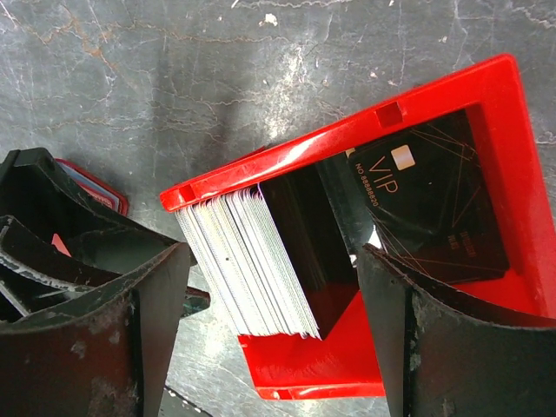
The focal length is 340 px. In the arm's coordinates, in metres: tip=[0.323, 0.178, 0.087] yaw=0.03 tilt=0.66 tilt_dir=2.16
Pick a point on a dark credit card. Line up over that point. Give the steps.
Dark credit card: at (420, 178)
Spot straight below the gripper: (291, 228)
Gap right in the picture ≈ 0.058 m
Gap up in the picture ≈ 0.024 m
Picture right, in the arm's axes = (cos(yaw), sin(yaw)) = (cos(0.03), sin(0.03)) = (1.000, 0.030)
Picture up, in the arm's axes = (-sin(yaw), cos(yaw)) = (-0.030, 1.000)
Move = gap right × picture right + gap up × picture up = 0.058 × (1.000, 0.030) + 0.024 × (-0.030, 1.000) = (0.057, 0.026) m
Goal = tip + move = (0.323, 0.178) + (0.057, 0.026) = (0.380, 0.204) m
Distance to move = √(0.057² + 0.026²) = 0.063 m
Lined up before moving (within 0.02 m)? 0.063 ≥ 0.02, so no
